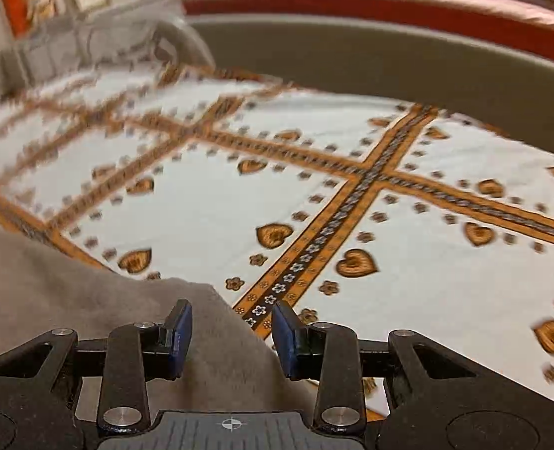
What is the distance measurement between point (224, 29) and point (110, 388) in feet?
4.051

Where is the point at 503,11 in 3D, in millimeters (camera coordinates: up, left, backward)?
(500, -559, -656)

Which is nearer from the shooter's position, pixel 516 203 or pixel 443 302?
pixel 443 302

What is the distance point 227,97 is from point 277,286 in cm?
30.7

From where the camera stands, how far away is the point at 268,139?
36.2cm

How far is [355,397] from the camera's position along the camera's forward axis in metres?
0.065

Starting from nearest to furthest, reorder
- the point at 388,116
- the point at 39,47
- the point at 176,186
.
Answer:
the point at 176,186
the point at 388,116
the point at 39,47

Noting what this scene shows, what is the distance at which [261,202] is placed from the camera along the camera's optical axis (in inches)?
11.43

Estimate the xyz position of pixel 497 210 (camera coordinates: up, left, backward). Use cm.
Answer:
(1.1, -17.5, -25.6)

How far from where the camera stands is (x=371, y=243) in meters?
0.247

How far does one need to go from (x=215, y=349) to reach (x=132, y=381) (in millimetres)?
108

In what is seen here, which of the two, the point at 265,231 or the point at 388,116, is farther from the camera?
the point at 388,116

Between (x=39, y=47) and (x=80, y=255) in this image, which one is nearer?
(x=80, y=255)

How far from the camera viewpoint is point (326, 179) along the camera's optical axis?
305 millimetres

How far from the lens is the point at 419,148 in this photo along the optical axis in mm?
328

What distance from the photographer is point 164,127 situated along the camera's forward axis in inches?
16.04

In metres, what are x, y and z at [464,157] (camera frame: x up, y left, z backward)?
(0.062, -0.176, -0.312)

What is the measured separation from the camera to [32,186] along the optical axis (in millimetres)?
349

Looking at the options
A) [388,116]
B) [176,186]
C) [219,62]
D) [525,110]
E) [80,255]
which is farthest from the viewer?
[219,62]

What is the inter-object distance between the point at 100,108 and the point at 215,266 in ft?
1.288

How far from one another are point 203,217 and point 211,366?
0.142 m

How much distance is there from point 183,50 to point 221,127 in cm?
29.8

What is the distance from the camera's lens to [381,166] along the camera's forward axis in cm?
31.2
